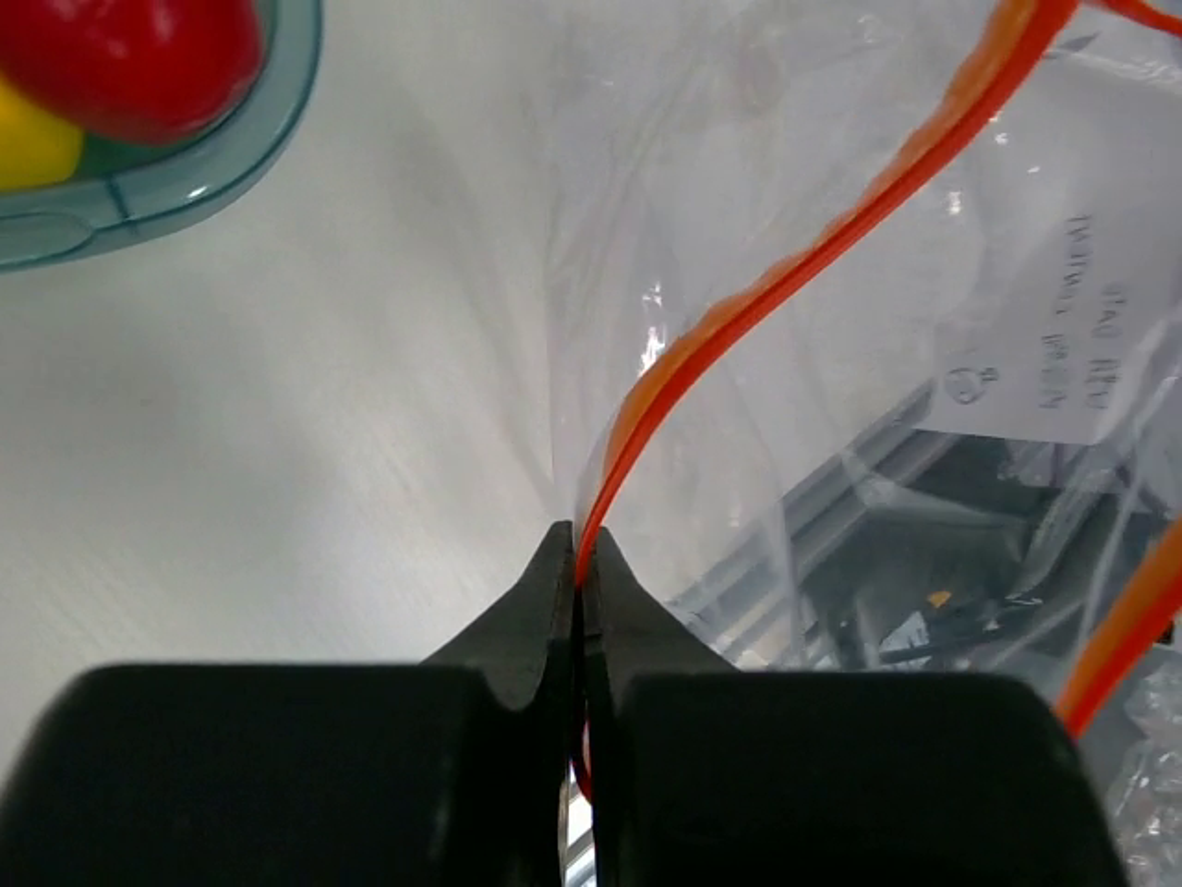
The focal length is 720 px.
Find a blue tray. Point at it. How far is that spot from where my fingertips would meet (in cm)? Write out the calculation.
Where the fingertips would meet: pixel (584, 543), depth ~ 14.9 cm
Blue tray: pixel (117, 204), depth ~ 21.2 cm
Ahead = object depth - fingertip depth = 21.2 - 14.9 = 6.3 cm
Right of the fingertips ~ -14.0 cm
Down from the fingertips ~ -9.3 cm
Total distance = sqrt(ahead**2 + right**2 + down**2) = sqrt(6.3**2 + (-14.0)**2 + (-9.3)**2) = 17.9 cm
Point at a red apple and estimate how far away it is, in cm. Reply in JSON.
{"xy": [133, 69], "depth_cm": 19.3}
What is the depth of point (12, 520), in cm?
26.9
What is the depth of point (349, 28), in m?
0.32
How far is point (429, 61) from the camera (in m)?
0.33
